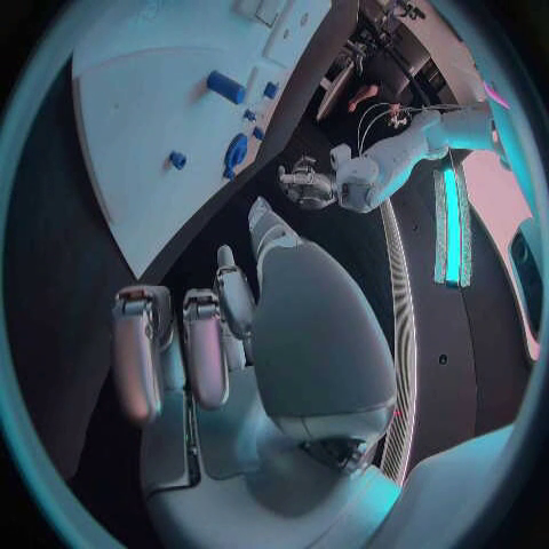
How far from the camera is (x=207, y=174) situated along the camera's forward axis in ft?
0.778

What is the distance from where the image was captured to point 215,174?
0.872ft

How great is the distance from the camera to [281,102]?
0.305 m

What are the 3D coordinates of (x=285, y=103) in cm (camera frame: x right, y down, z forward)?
(4.3, -38.3, 33.0)

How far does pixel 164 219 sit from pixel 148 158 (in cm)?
9.7

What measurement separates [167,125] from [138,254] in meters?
0.138

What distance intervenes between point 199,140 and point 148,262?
0.535 ft

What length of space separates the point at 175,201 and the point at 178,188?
0.019 m

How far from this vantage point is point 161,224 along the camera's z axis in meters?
0.188

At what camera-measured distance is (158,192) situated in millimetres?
143

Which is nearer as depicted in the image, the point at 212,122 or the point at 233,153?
the point at 212,122

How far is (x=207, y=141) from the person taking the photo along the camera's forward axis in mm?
175

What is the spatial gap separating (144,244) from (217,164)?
0.169 metres

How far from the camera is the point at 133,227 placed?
5.04 inches

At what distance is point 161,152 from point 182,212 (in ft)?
0.405

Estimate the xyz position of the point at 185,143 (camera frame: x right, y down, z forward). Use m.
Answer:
(-0.096, -0.121, 0.138)

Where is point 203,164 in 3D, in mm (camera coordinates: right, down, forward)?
(-103, -137, 203)

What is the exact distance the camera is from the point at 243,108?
19.6 cm

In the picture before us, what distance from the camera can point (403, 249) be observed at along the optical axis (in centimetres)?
164.3
